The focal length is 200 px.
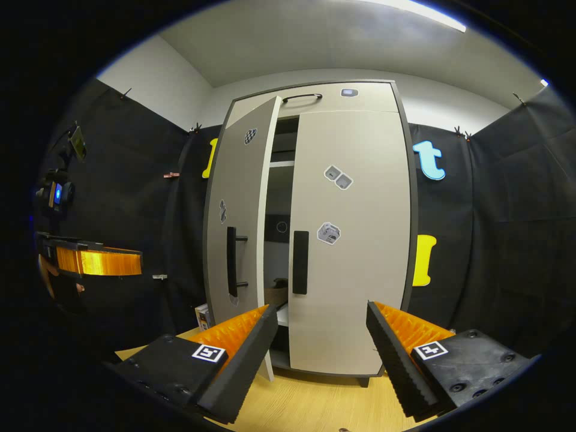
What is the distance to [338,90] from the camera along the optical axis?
0.436 m

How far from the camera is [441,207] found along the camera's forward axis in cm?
81.2

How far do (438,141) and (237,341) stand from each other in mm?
1353

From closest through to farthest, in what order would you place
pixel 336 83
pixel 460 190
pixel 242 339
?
pixel 242 339 → pixel 336 83 → pixel 460 190

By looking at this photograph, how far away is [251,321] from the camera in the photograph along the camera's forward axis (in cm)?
11.6

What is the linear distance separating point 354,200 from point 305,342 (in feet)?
1.269

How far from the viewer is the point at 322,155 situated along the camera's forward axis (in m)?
0.386

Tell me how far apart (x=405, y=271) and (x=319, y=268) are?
17.7 cm

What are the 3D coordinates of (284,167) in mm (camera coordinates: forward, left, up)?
(506, 12, 150)

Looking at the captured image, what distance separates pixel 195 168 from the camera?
1.088 meters

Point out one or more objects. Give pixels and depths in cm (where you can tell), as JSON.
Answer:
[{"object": "light wooden floor", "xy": [317, 402]}, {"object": "small box", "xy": [201, 315], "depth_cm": 57.3}, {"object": "brown shoe", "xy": [275, 293], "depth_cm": 48.7}]

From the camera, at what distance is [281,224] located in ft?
2.425

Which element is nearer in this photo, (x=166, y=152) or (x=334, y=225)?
(x=334, y=225)

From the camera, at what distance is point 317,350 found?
34.8 centimetres

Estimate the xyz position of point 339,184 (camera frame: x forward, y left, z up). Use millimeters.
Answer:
(369, -103, 72)

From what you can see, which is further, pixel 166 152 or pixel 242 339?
pixel 166 152

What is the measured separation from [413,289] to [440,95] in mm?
1686

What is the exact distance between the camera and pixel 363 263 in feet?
1.117
